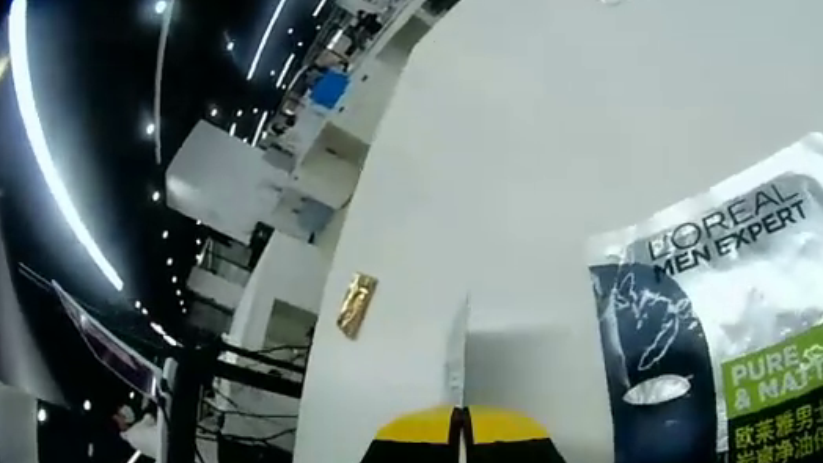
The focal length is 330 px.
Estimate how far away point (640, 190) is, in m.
0.131
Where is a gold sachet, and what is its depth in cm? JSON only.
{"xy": [357, 303], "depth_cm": 31.5}
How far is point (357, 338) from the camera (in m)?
0.293
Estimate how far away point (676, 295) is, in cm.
10.0
